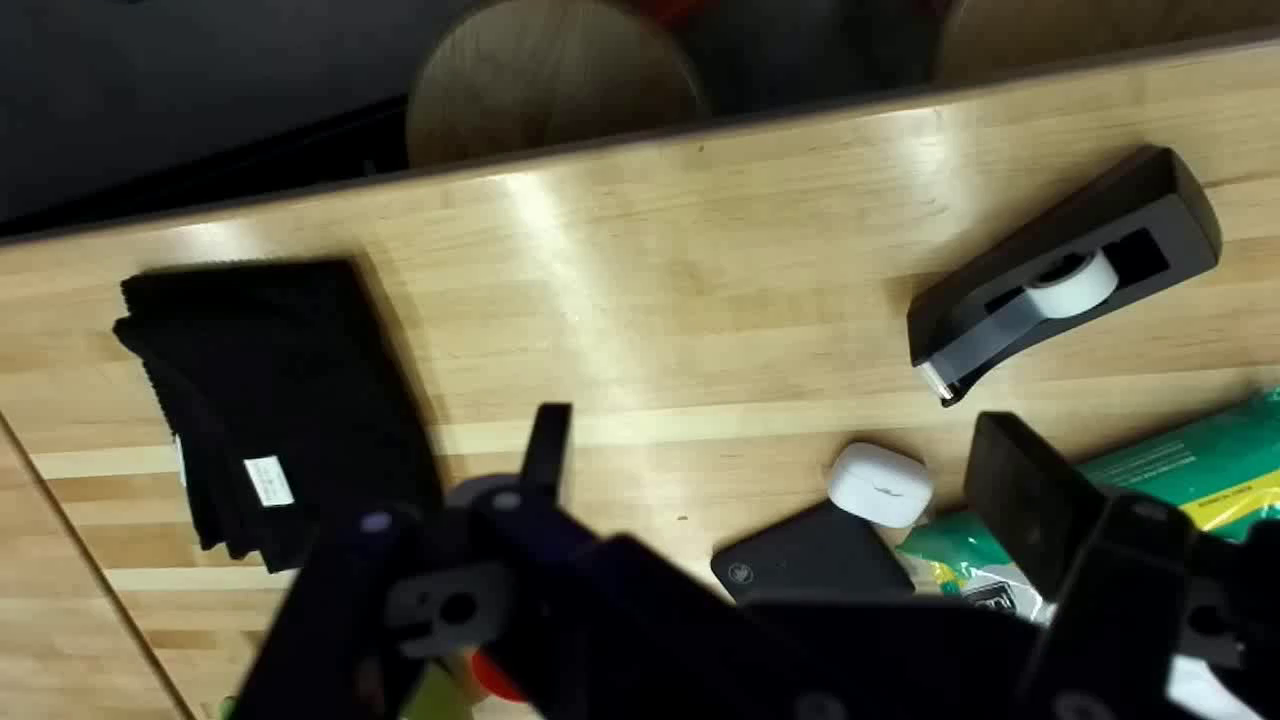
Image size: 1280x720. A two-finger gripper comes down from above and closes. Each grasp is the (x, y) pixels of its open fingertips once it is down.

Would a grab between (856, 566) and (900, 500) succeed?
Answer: No

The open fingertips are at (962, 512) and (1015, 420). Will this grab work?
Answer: No

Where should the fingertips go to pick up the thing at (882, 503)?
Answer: [[852, 519], [905, 425]]

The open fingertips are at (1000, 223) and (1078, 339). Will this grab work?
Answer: Yes

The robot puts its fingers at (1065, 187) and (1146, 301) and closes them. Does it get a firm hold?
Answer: Yes

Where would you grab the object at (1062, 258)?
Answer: [[993, 237], [1088, 326]]

